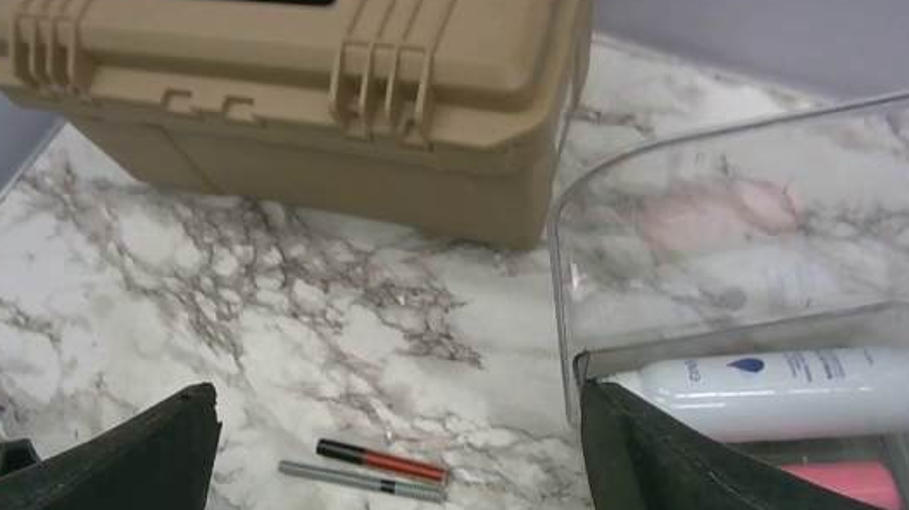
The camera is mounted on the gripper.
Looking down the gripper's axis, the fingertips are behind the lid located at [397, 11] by 30.6 cm.
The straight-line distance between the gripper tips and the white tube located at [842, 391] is 26.7 cm.
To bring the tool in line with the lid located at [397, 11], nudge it left.
